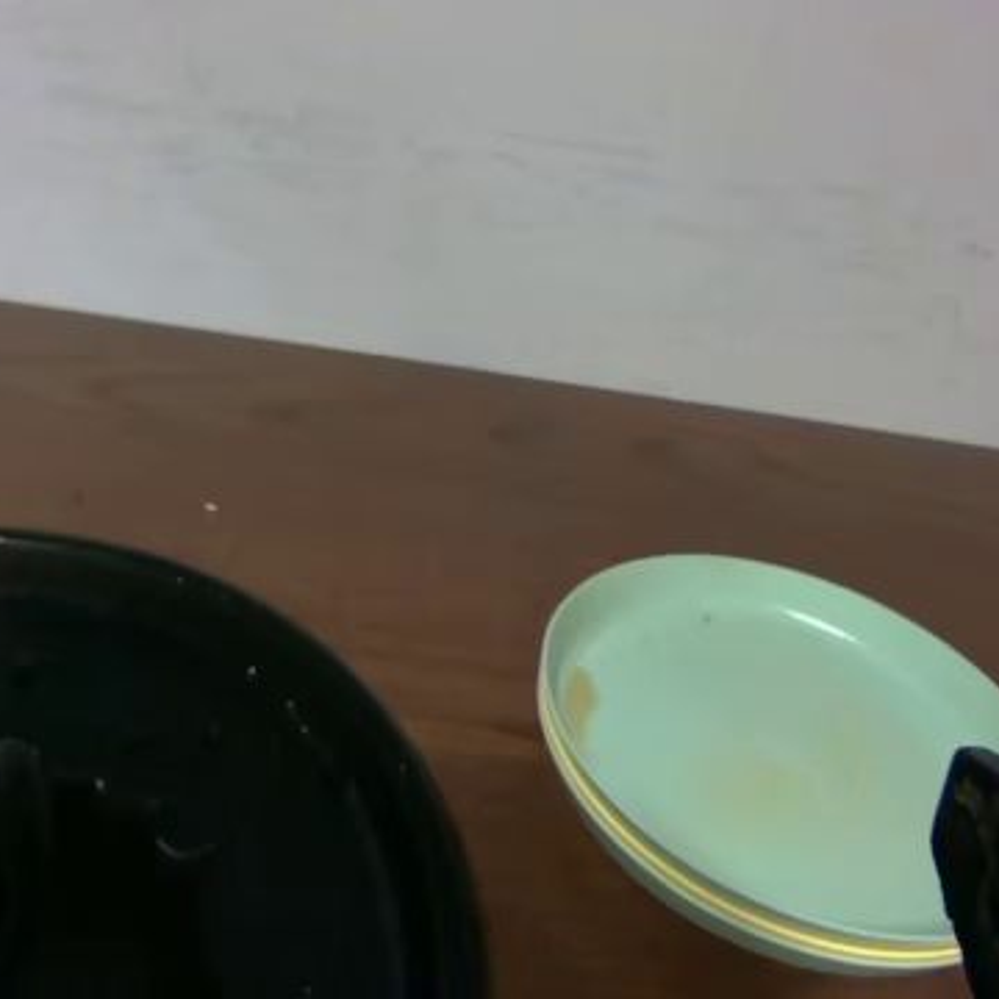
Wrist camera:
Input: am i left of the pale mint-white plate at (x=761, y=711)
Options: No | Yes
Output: Yes
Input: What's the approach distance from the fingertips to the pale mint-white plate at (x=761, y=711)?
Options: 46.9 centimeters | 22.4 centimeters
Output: 22.4 centimeters
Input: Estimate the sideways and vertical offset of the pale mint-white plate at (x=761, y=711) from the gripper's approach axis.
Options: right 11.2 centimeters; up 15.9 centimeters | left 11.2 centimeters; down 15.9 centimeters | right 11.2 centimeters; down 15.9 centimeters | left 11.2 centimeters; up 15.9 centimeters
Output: right 11.2 centimeters; down 15.9 centimeters
